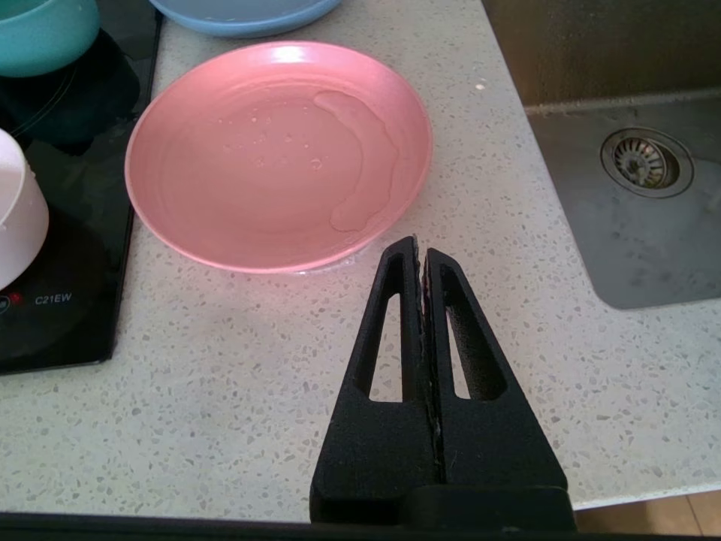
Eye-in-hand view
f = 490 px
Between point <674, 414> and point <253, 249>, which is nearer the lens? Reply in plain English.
Point <674, 414> is in front.

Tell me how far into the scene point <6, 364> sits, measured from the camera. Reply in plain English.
0.282 m from the camera.

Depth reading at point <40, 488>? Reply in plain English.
The depth is 0.253 m.

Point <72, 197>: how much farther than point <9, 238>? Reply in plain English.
0.061 m farther.

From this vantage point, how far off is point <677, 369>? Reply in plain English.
0.269 m or so.

